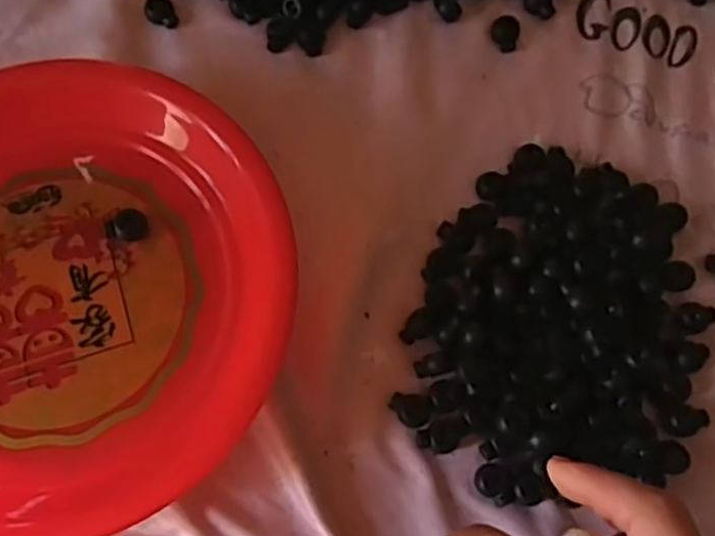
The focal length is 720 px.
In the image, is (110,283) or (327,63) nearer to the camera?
(110,283)

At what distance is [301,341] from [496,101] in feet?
0.643

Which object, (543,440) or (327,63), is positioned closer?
(543,440)

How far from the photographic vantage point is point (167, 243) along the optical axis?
389mm

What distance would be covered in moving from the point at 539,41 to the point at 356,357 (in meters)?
0.239

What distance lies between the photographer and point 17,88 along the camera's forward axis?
39.2 centimetres

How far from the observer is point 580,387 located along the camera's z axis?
15.84 inches

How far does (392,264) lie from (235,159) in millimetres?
110

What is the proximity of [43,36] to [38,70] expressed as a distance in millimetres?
63

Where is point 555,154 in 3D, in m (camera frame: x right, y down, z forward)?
(0.119, -0.069, 0.453)

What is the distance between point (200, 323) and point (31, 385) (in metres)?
0.094

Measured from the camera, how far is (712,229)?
45.4cm

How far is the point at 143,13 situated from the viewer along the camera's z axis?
45.2 centimetres

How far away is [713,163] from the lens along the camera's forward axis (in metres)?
0.463

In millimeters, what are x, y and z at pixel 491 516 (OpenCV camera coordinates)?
(69, 131, 386)

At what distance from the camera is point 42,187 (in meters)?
0.400

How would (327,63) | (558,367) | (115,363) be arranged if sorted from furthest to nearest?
(327,63), (558,367), (115,363)

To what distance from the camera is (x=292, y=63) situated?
1.488 ft

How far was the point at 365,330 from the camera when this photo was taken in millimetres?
413

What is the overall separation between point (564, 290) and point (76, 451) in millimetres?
275

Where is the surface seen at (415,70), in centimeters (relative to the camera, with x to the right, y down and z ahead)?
(3.5, -12.5, 46.2)

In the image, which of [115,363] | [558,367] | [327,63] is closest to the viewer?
[115,363]

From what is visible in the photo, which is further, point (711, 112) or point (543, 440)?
point (711, 112)
